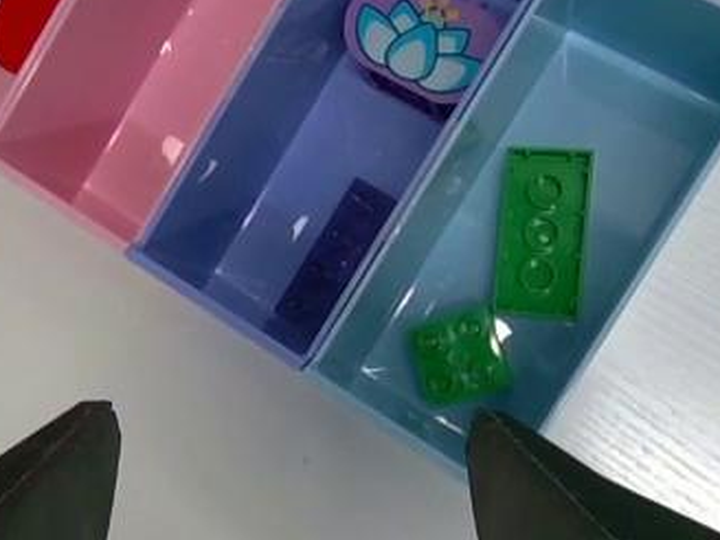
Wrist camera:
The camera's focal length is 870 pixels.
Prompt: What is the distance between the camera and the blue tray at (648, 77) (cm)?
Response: ~34.0 centimeters

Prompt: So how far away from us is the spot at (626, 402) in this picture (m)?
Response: ~0.329 meters

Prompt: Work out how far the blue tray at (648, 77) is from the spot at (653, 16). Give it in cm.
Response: ~4.2 centimeters

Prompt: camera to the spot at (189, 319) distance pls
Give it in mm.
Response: ~364 millimeters

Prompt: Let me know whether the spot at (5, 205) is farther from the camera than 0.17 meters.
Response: yes

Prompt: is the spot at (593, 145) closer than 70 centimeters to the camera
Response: yes

